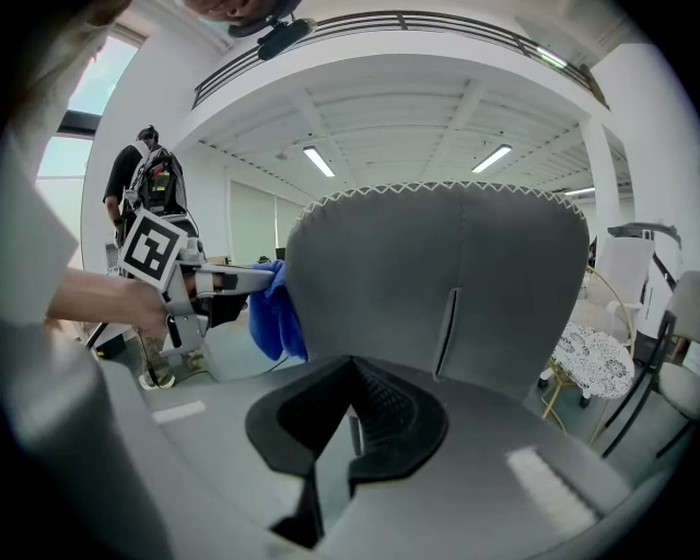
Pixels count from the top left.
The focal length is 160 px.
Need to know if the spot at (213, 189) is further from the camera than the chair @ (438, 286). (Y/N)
Y.
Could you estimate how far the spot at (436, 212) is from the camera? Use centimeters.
10.6 cm.
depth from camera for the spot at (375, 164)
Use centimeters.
332.1 cm.
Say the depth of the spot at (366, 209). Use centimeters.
11.8 cm.
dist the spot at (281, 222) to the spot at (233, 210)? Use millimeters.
1720 mm.
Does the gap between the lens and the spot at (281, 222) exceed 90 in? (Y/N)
Y.
